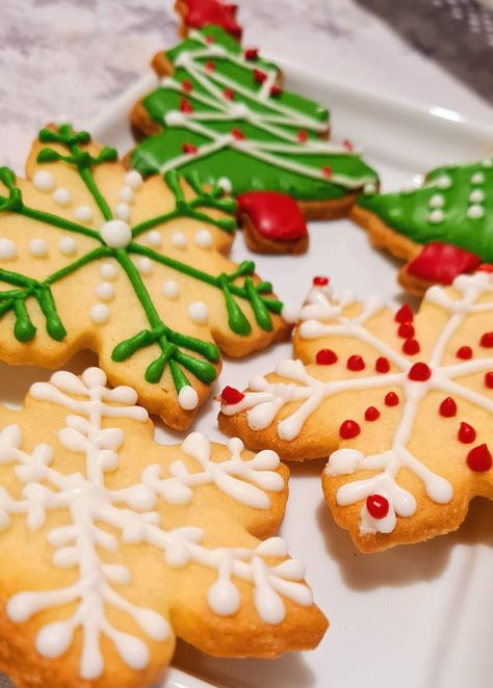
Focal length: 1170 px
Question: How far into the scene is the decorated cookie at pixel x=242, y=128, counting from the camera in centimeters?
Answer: 32.6

